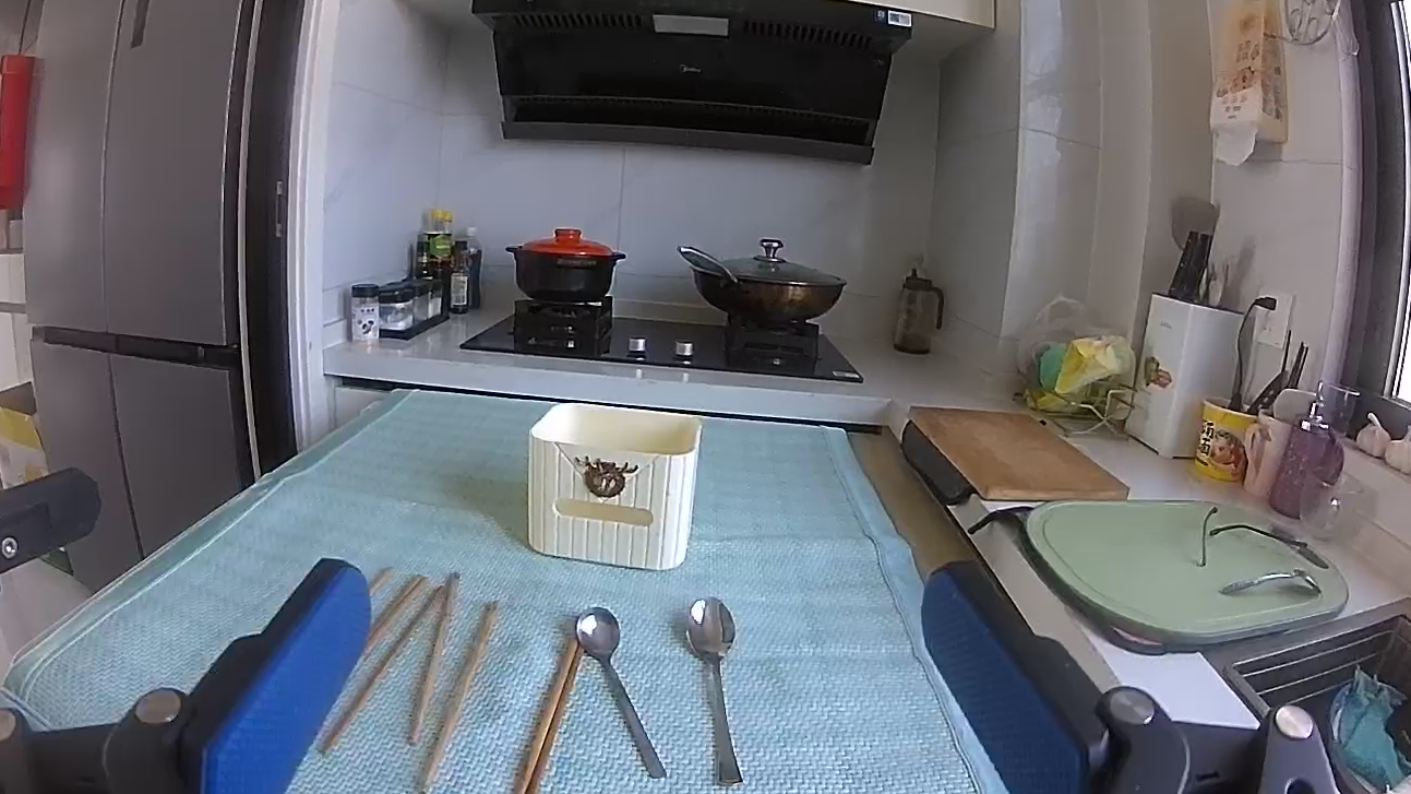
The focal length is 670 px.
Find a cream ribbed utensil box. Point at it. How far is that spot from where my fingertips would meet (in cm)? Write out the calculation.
Where the fingertips would meet: at (648, 549), depth ≈ 12.9 cm
Cream ribbed utensil box: at (608, 473), depth ≈ 62.4 cm
Forward = object depth - fingertip depth = 62.4 - 12.9 = 49.5 cm
Right of the fingertips ≈ -3.3 cm
Down from the fingertips ≈ 6.5 cm
Straight-line distance = √(forward² + right² + down²) = √(49.5² + (-3.3)² + 6.5²) = 50.0 cm
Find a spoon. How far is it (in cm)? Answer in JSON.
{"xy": [596, 630], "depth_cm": 51.3}
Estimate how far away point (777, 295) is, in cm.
124.7
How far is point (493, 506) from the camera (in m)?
0.750
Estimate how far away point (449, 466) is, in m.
0.845
